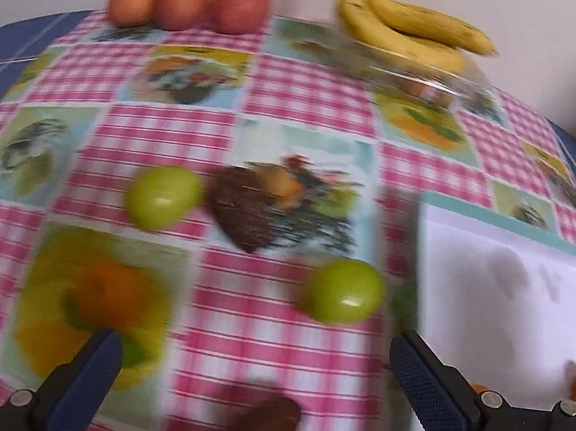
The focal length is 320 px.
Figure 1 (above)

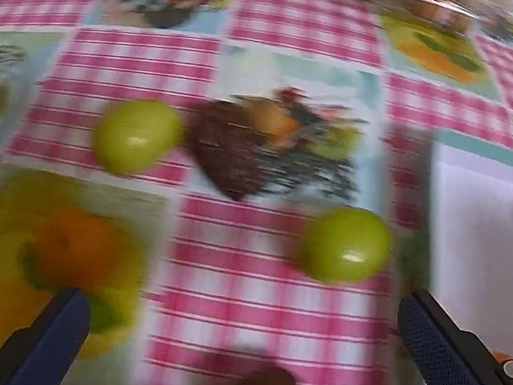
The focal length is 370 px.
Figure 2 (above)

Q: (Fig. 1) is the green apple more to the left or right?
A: left
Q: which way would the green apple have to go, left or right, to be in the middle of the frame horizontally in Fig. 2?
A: right
